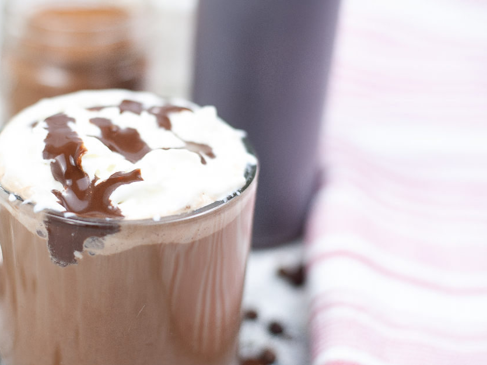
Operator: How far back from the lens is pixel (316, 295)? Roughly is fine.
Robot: 36 centimeters
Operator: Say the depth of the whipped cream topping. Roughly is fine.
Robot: 29 centimeters
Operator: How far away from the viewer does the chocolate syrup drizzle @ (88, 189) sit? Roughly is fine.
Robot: 27 centimeters
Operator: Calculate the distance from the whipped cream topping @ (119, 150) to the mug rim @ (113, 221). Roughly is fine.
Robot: 3 centimeters
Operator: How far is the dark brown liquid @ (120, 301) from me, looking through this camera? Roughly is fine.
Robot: 28 centimeters
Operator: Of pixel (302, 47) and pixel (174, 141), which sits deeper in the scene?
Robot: pixel (302, 47)
